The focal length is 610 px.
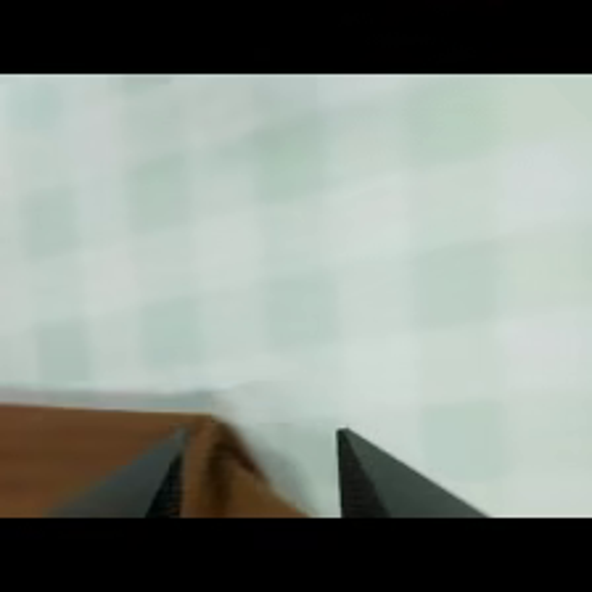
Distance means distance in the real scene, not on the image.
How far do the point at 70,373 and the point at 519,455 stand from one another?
0.879 feet

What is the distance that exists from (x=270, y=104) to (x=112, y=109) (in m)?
0.098

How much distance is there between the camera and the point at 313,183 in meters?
0.318

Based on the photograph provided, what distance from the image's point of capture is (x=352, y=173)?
31.1cm

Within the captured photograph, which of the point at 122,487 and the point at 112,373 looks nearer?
the point at 122,487

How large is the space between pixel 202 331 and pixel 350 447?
0.189m

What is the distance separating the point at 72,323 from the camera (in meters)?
0.385

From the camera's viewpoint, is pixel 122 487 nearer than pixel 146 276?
Yes

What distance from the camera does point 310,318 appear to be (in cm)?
33.1

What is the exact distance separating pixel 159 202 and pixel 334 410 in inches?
6.12

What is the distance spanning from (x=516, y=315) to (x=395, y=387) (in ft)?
0.228

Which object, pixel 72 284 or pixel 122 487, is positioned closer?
pixel 122 487

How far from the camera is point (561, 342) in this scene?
28.9cm

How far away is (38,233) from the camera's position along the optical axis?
383 mm

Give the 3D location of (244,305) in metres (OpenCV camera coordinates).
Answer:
(-0.007, -0.013, 0.343)

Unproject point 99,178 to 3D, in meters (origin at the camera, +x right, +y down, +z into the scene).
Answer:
(-0.094, -0.090, 0.362)

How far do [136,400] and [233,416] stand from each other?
0.066 m

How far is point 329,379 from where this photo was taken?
0.332 m

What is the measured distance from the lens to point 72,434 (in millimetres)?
366

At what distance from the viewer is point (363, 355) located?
0.324 meters

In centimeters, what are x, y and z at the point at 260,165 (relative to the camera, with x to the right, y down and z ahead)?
(0.2, -8.8, 32.7)
